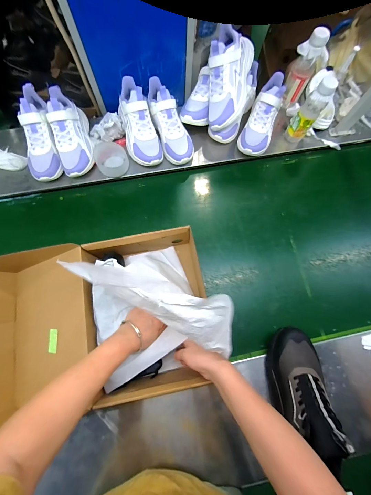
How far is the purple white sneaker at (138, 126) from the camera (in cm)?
62.4
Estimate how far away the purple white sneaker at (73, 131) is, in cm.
62.0
